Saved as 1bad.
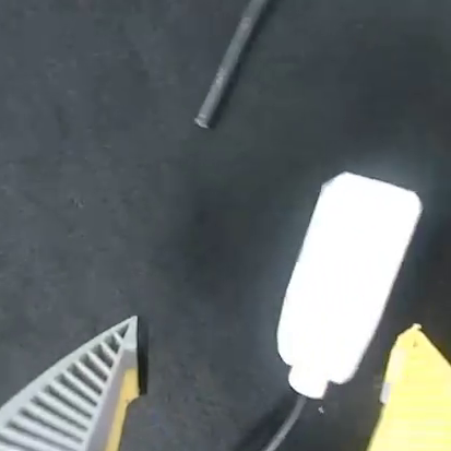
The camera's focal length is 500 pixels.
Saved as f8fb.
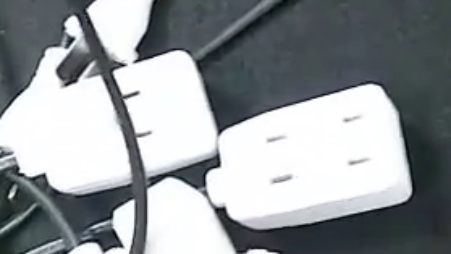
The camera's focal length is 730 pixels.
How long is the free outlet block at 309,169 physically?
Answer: 53 mm
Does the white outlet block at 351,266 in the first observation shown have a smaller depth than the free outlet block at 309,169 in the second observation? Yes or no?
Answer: Yes
